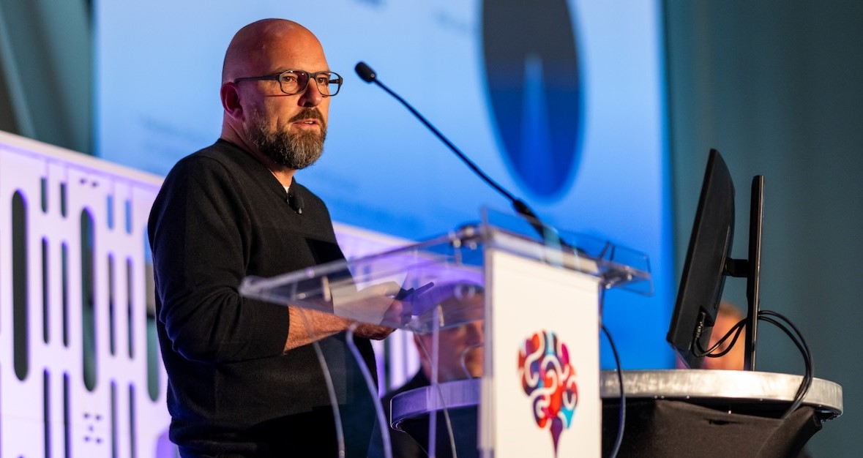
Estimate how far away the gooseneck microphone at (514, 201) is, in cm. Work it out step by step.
Edge pixels: (356, 64), (563, 246)
Actual size across the view ≈ 44.6 cm
Apparent size = sqrt((563 - 356)^2 + (246 - 64)^2) = 276 px
Focal length ≈ 4230 px
Depth = focal length * actual size / apparent size = 4230 * 44.6 / 276 = 683.5 cm
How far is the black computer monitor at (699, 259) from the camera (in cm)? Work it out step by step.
Edge pixels: (728, 168), (684, 363)
Actual size across the view ≈ 30.2 cm
Apparent size = sqrt((728 - 684)^2 + (363 - 168)^2) = 200 px
Depth = focal length * actual size / apparent size = 4230 * 30.2 / 200 = 638.7 cm
